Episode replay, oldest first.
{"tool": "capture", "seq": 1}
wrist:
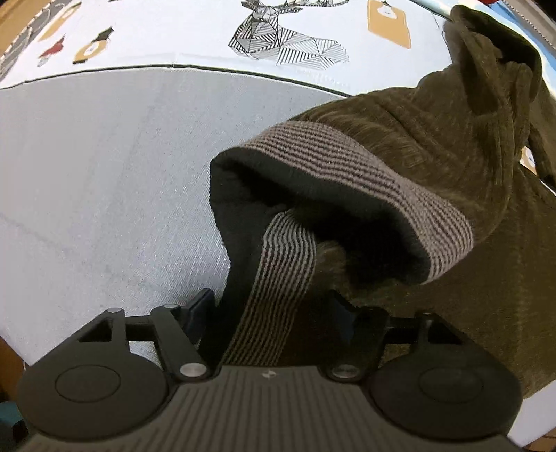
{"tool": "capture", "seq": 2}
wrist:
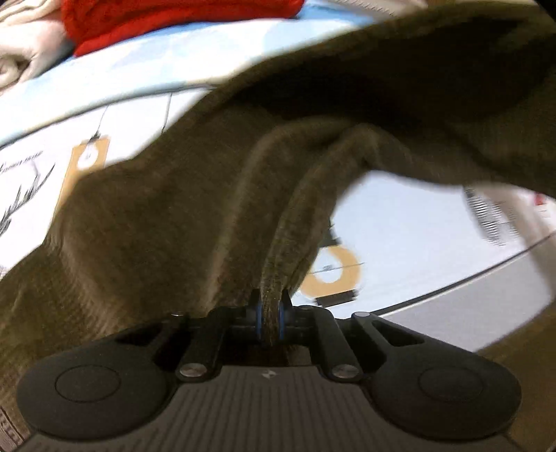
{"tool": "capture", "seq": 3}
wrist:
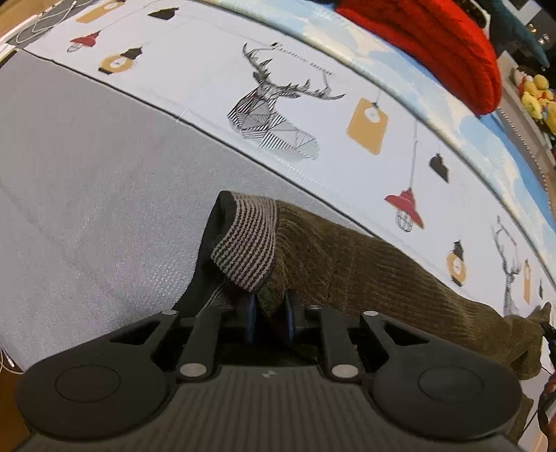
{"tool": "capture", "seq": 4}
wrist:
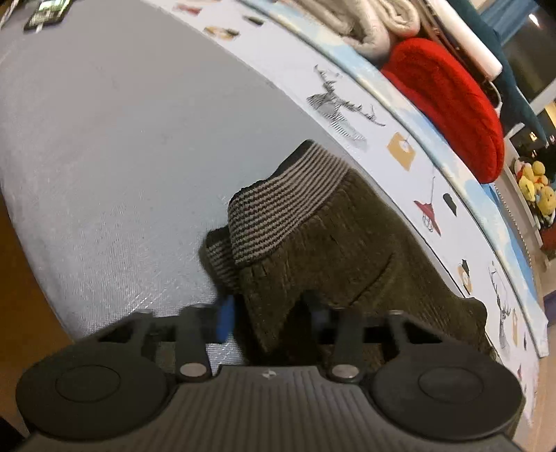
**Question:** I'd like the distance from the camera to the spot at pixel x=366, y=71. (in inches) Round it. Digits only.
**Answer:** 24

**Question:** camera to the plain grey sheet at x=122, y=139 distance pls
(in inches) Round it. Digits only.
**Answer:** 8

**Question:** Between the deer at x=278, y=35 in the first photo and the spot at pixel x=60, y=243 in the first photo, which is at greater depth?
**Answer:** deer at x=278, y=35 in the first photo

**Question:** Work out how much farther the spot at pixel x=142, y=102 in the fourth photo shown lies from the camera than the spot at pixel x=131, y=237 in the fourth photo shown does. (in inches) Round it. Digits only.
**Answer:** 2

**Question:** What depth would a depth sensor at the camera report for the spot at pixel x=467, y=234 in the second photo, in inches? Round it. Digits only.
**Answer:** 9

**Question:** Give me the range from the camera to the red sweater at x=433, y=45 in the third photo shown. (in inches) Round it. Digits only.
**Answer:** 18

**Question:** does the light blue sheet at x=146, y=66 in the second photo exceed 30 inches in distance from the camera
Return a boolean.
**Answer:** false

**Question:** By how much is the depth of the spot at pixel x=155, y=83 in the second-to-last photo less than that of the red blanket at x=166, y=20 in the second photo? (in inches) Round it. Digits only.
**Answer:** 5

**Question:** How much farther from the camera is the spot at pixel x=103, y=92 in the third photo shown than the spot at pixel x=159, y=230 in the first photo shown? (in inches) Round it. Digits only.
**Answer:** 3

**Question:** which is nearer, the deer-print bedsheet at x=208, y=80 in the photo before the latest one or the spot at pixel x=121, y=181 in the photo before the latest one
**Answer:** spot at pixel x=121, y=181 in the photo before the latest one

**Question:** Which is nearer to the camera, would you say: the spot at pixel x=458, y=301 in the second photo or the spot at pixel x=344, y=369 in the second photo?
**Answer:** spot at pixel x=344, y=369 in the second photo

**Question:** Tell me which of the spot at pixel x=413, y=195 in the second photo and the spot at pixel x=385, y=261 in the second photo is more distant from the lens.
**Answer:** spot at pixel x=413, y=195 in the second photo

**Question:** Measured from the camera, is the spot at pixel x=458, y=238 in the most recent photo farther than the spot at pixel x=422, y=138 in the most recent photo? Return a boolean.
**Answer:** false

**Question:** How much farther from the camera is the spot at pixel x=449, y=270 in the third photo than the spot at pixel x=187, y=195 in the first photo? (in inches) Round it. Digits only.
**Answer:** 6

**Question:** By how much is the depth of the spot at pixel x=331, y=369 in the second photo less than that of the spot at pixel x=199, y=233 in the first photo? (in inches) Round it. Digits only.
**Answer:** 5

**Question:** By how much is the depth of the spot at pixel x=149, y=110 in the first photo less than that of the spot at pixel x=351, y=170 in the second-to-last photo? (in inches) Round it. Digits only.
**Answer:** 5

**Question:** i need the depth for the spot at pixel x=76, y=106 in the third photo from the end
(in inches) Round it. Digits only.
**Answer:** 11

